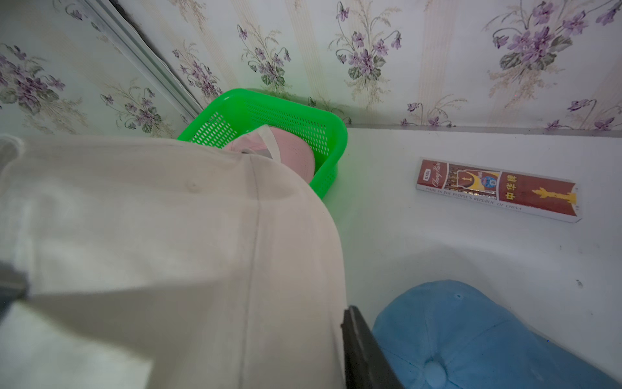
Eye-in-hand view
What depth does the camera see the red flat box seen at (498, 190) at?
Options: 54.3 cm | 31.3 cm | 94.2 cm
31.3 cm
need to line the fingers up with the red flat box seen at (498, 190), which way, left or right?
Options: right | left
right
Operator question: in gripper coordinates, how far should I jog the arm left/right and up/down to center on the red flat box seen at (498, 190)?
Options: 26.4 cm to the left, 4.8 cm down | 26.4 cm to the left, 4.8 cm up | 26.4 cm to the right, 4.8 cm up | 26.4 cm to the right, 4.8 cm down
26.4 cm to the right, 4.8 cm down
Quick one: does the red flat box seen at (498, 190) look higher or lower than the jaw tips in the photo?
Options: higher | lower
higher
